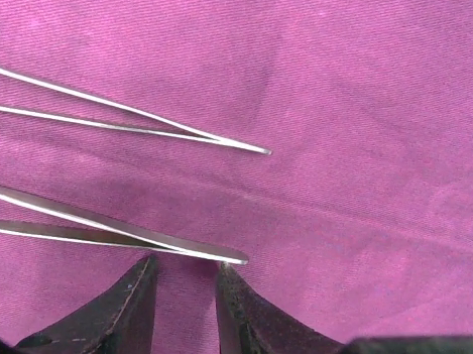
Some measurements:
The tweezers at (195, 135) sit 13.2 centimetres from the camera.
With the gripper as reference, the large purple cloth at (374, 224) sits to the right.
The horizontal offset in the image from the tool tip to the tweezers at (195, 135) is 0.4 centimetres to the right.
